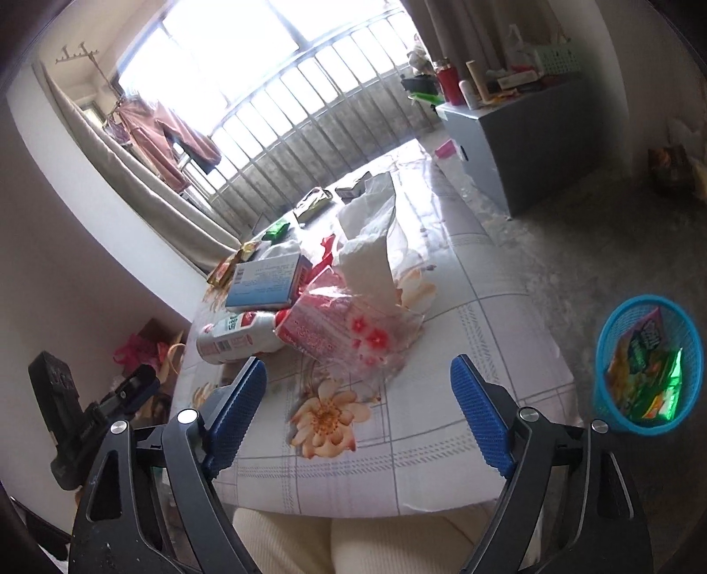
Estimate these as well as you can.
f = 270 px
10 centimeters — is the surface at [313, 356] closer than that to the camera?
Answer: No
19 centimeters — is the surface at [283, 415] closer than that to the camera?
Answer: No
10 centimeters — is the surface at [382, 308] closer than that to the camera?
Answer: No
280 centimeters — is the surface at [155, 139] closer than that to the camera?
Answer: Yes
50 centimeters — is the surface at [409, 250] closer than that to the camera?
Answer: Yes
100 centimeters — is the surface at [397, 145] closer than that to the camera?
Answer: No
